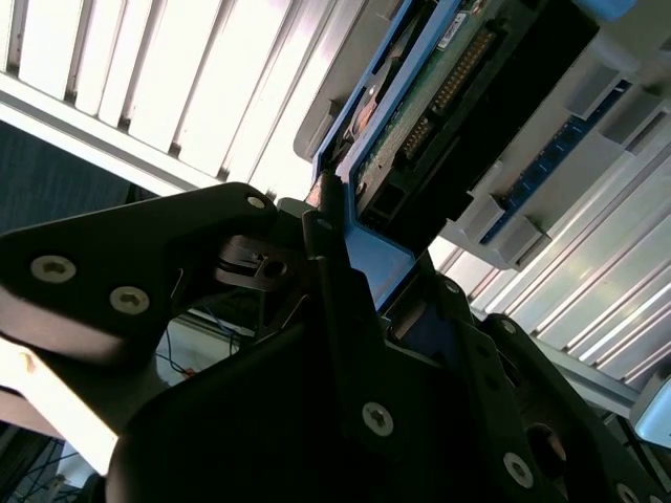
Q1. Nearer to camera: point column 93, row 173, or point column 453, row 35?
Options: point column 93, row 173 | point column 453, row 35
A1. point column 453, row 35

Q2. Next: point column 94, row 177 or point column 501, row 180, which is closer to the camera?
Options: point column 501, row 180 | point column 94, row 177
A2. point column 501, row 180

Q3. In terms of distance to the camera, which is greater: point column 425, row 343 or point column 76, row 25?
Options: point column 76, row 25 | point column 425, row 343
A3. point column 76, row 25

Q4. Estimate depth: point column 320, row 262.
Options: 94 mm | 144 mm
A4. 94 mm

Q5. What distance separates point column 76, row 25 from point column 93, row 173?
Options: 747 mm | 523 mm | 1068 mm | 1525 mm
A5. 1068 mm

